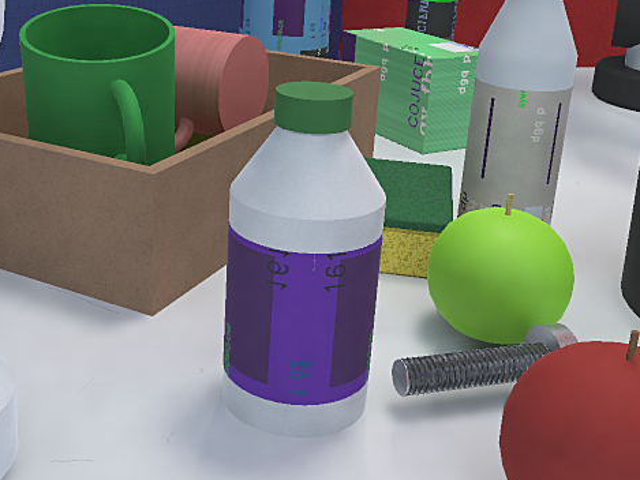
(1) how far apart the mug at pixel x=98, y=87 and the bottle at pixel x=521, y=96
I need it in m. Return JSON.
Solution: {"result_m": 0.232}
(2) how far apart the box at pixel x=418, y=86 and the point at x=199, y=52
I need it in m. Return JSON.
Solution: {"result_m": 0.218}
(3) how far apart the point at x=435, y=162 and the point at x=264, y=282
I need it in m. Return JSON.
Solution: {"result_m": 0.394}
(4) how far apart the point at x=588, y=437 and the point at x=105, y=14
I need it in m. Return JSON.
Solution: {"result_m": 0.373}
